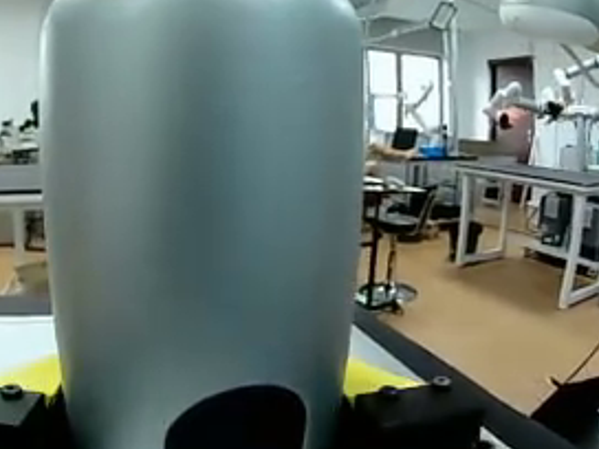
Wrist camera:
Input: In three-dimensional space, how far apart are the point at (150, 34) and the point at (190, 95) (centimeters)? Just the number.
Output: 1.1
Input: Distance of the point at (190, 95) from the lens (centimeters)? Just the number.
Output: 6.1
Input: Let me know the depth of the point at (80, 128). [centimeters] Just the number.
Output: 6.4
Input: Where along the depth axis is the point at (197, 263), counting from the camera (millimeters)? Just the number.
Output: 66
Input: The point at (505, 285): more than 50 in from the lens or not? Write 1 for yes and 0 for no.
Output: 1
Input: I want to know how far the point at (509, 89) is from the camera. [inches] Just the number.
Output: 127.6
